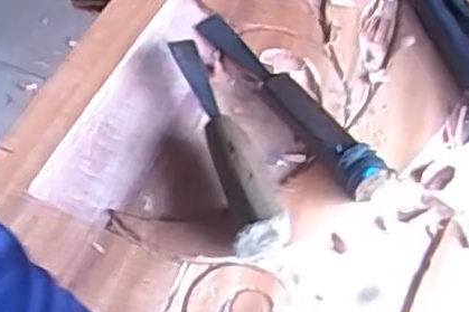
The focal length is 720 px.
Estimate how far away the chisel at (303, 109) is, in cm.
57.0
